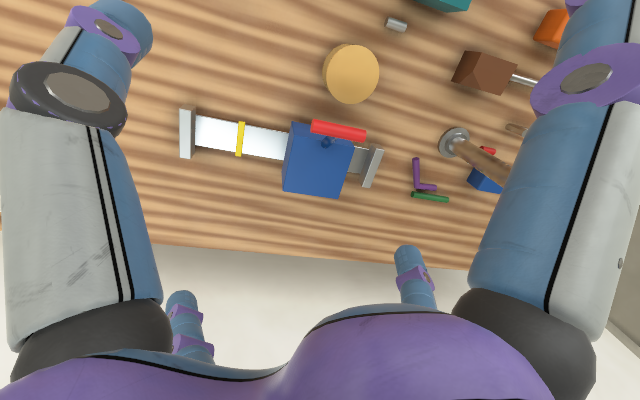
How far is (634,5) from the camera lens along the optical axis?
0.066m

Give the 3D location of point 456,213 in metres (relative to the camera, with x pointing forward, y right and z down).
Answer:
(0.722, 0.364, 0.036)

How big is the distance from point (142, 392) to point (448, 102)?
633mm

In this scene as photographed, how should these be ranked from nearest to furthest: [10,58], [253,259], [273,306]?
1. [10,58]
2. [273,306]
3. [253,259]

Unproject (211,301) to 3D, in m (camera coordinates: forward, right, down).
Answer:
(0.880, -0.353, 0.330)

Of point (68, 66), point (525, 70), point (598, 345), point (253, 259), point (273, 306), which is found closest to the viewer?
point (68, 66)

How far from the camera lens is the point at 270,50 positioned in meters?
0.460

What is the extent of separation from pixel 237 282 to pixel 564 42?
1.022 metres

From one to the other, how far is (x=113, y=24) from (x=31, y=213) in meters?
0.082

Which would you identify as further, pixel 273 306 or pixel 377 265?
pixel 377 265

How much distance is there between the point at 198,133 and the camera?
1.654 feet

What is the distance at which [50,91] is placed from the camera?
0.063m

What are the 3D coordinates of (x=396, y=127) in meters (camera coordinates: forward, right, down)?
(0.567, 0.160, -0.152)

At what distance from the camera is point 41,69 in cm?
6.4

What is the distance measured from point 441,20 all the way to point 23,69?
573 millimetres

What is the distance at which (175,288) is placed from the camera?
2.912 ft

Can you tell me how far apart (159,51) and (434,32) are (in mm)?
469

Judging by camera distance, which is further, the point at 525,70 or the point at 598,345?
the point at 598,345

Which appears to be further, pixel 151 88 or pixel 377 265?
pixel 377 265

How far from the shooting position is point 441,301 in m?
1.147

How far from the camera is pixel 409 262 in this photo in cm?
20.3

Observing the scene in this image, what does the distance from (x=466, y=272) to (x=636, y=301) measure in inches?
66.46

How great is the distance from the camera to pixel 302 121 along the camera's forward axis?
53.2cm
